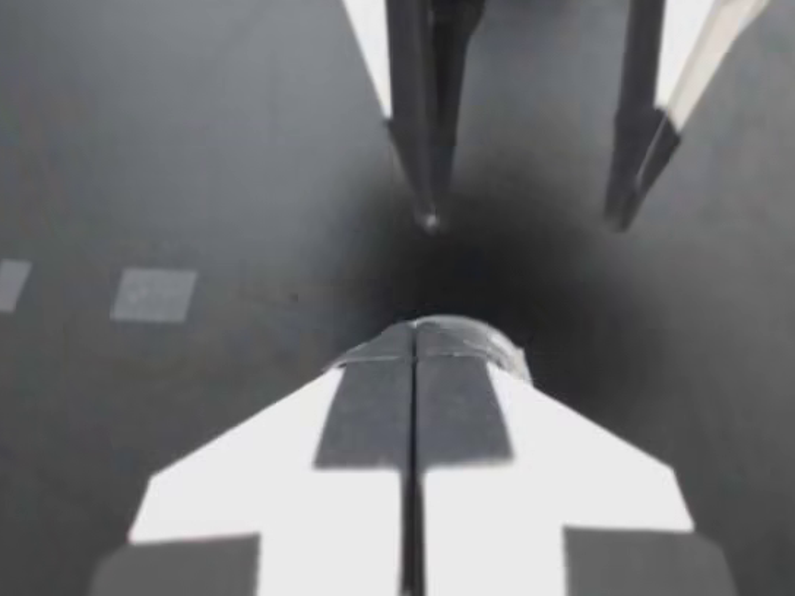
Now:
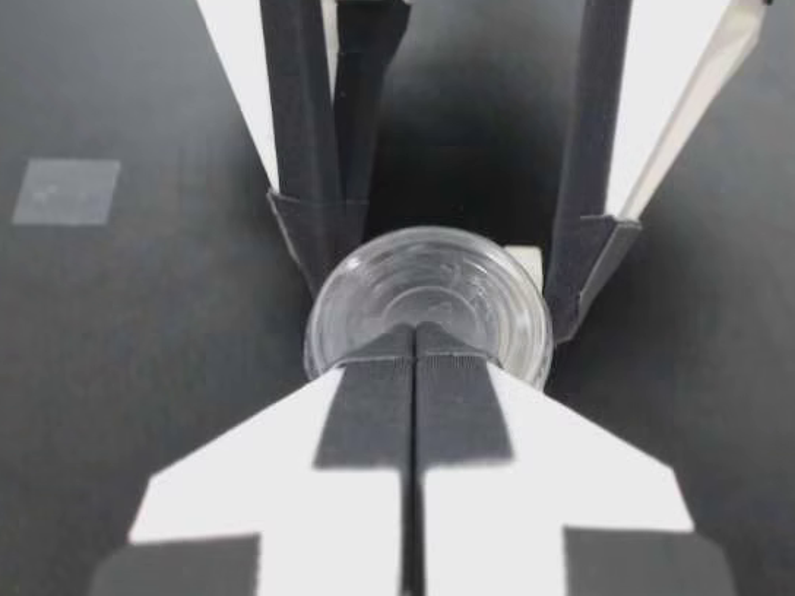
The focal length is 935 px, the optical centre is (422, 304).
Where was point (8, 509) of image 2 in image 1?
[106, 544]
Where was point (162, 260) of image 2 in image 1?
[229, 352]
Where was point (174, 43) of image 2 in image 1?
[240, 177]
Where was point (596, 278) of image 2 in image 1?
moved
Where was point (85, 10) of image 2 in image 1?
[169, 149]
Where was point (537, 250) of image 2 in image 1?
[525, 352]
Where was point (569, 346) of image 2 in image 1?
hidden
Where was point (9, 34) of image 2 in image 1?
[108, 166]
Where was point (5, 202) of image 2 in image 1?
[104, 301]
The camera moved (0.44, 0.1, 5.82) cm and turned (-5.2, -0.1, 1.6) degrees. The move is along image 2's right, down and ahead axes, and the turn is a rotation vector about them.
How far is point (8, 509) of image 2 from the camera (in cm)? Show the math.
In image 1: (106, 544)
Lens distortion: small
Corrected for the turn = (106, 544) rotated by (5.2, 0.1, -1.6) degrees = (119, 464)
Disparity in x = 119 - 8 = 111 px
Pixels from centre = 119 - 422 = -303 px
Depth = (focal length × move right - pixels from centre × move ahead) / disparity = (935 × 0.44 - (-303) × 5.82) / 111 = (411.4 - (-1763.46)) / 111 = 2174.86 / 111 = 19.6 cm
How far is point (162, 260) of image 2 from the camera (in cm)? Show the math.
In image 1: (229, 352)
Lens distortion: small
Corrected for the turn = (229, 352) rotated by (5.2, 0.1, -1.6) degrees = (231, 272)
Disparity in x = 231 - 162 = 69 px
Pixels from centre = 231 - 422 = -191 px
Depth = (focal length × move right - pixels from centre × move ahead) / disparity = (935 × 0.44 - (-191) × 5.82) / 69 = (411.4 - (-1111.62)) / 69 = 1523.02 / 69 = 22.1 cm
